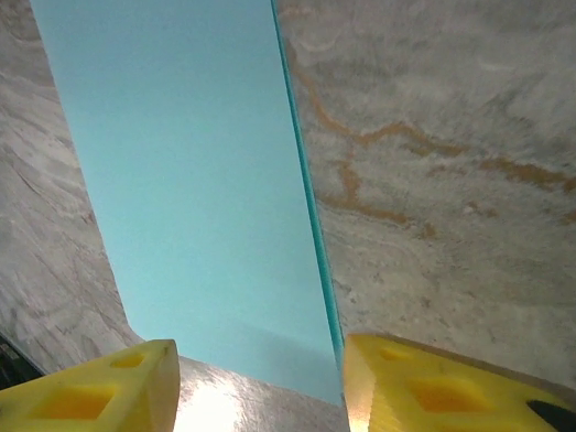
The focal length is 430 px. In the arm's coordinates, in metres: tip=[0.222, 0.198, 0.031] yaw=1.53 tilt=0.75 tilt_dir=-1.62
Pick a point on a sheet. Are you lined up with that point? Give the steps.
Sheet: at (189, 150)
Where the gripper would land if it went straight down: (313, 313)
Gap right in the image ~ -0.040 m
Gap up in the image ~ 0.033 m
Image right, in the arm's axes = (cos(yaw), sin(yaw)) = (cos(1.53), sin(1.53)) = (0.041, 0.999)
Image up, in the arm's axes = (-sin(yaw), cos(yaw)) = (-0.999, 0.041)
Move = gap right * image right + gap up * image up = -0.040 * (0.041, 0.999) + 0.033 * (-0.999, 0.041) = (-0.035, -0.039) m
Target = tip + move = (0.222, 0.198) + (-0.035, -0.039) = (0.187, 0.159) m
Length of the move = sqrt((-0.035)**2 + (-0.039)**2) = 0.052 m
Lined up (within 0.02 m)? 0.052 >= 0.02, so no
